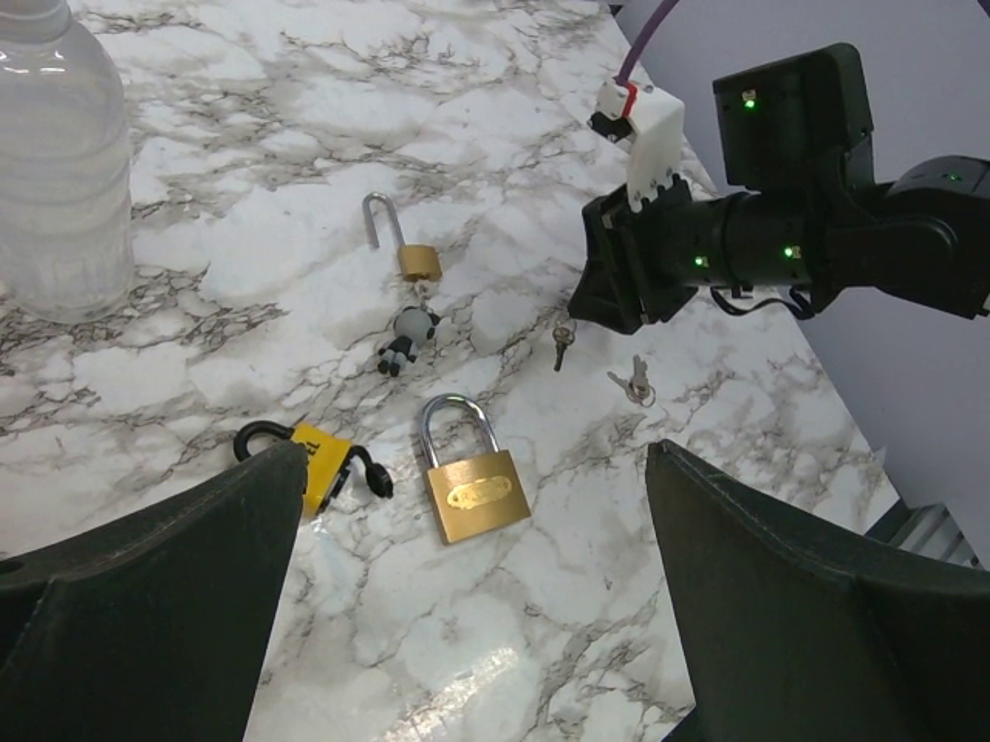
If a scanner bar swept this photo starting at its right side, which would it pass over sooner, the brass padlock at x=480, y=498 or the yellow OPEL padlock at x=328, y=467?

The brass padlock.

If the image were rotated by 180 degrees, would the brass padlock at x=480, y=498 lie to the left or right of the yellow OPEL padlock at x=328, y=467?

Left.

